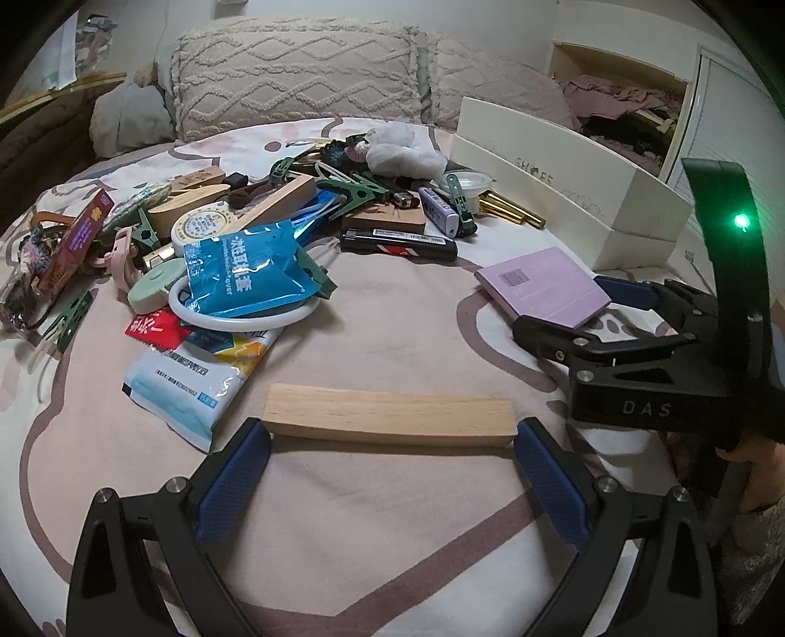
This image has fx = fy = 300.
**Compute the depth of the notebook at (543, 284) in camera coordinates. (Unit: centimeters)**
18.1 cm from the camera.

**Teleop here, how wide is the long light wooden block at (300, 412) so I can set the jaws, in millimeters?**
Somewhere near 18 mm.

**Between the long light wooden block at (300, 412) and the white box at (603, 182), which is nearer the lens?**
The nearer one is the long light wooden block.

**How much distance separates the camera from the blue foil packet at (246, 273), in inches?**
About 5.0 in.

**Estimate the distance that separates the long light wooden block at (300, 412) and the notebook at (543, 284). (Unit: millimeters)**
Looks like 168 mm.

